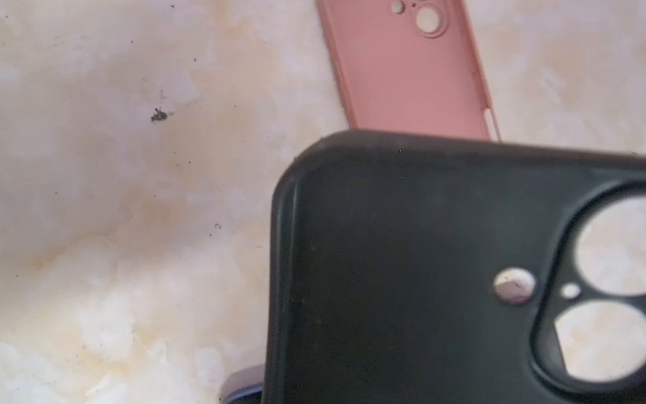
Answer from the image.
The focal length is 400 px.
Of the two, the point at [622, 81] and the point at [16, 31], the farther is the point at [622, 81].
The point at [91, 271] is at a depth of 7 inches.
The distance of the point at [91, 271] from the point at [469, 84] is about 9 inches.
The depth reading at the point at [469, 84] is 9 inches.
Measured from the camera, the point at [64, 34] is 7 inches away.
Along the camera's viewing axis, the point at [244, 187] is 8 inches out.
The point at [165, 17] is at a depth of 8 inches.
